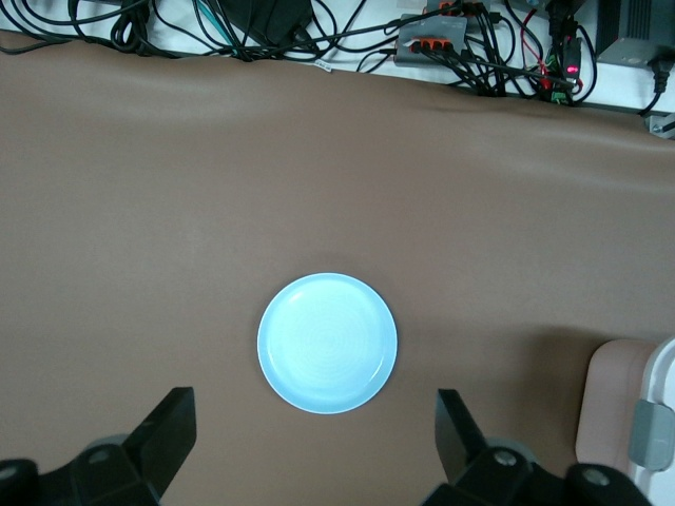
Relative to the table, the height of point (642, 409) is 148 millimetres.
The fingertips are 400 millimetres off the table.
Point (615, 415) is 89 millimetres above the table.
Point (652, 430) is 156 millimetres above the table.
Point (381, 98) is 0 millimetres above the table.
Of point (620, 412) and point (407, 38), point (620, 412) is higher.
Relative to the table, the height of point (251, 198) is 0 millimetres.
